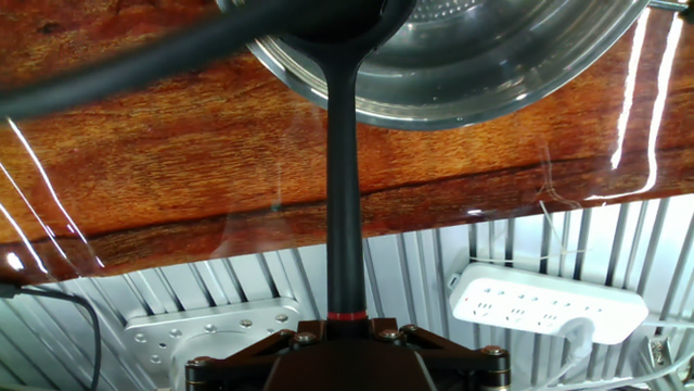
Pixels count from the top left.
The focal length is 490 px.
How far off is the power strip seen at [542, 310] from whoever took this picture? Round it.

0.59 meters, roughly.

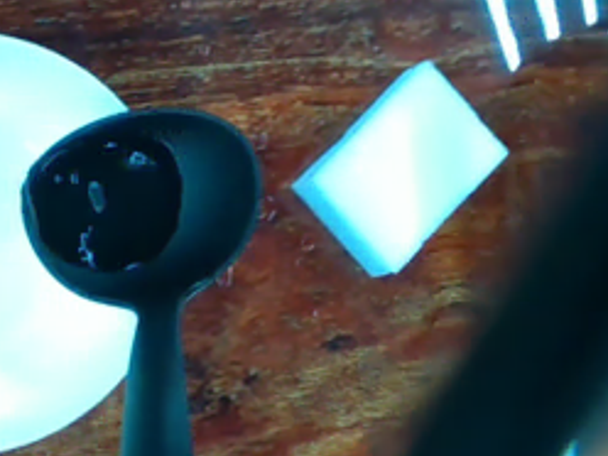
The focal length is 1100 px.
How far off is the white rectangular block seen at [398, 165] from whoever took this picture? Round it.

0.60 meters, roughly.

